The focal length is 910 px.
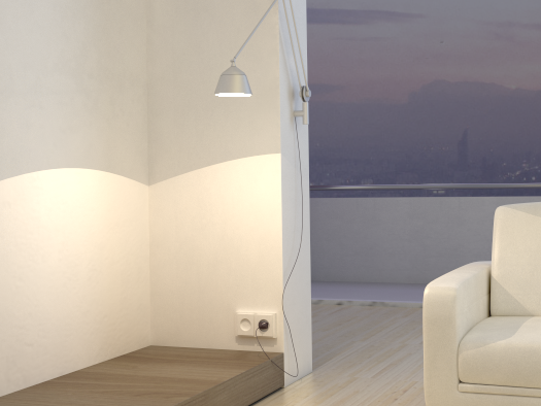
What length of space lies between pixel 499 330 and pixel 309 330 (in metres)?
1.31

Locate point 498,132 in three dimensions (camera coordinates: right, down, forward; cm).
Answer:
(296, -91, 1167)

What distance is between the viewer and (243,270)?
4.35 m

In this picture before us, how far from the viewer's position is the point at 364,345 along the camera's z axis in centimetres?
525

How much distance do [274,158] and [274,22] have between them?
63cm

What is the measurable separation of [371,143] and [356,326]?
5527 millimetres

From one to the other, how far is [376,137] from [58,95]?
7.64m

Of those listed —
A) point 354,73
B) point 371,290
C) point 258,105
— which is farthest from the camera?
point 354,73

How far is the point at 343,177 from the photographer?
1110 centimetres

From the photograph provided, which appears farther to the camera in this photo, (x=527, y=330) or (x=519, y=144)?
(x=519, y=144)

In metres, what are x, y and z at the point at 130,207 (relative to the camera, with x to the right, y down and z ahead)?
(-0.66, 0.02, 4.40)

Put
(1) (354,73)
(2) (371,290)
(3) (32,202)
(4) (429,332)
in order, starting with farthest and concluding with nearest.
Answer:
(1) (354,73), (2) (371,290), (3) (32,202), (4) (429,332)

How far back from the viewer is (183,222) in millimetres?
4468

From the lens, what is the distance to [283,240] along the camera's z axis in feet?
14.0

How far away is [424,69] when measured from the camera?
11.4 m

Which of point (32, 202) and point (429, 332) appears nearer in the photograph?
point (429, 332)

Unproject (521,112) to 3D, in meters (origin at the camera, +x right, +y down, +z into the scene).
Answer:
(3.30, -1.18, 11.76)

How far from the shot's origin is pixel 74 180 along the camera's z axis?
4.00 m

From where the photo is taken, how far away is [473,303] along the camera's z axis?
11.9 feet

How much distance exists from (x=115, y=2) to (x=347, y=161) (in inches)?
277

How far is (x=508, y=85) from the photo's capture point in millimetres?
11700

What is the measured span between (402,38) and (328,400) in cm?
794

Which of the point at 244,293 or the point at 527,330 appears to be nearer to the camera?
the point at 527,330
